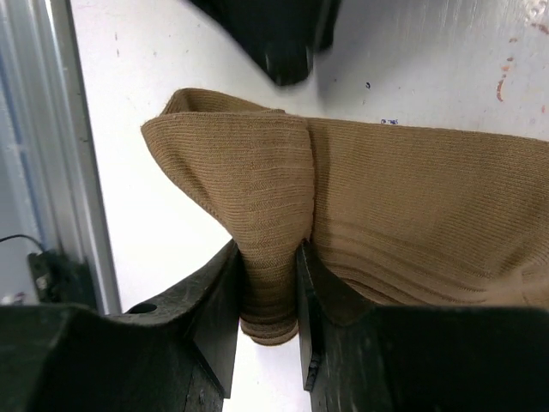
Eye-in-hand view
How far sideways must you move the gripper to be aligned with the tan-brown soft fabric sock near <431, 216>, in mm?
59 mm to the right, roughly.
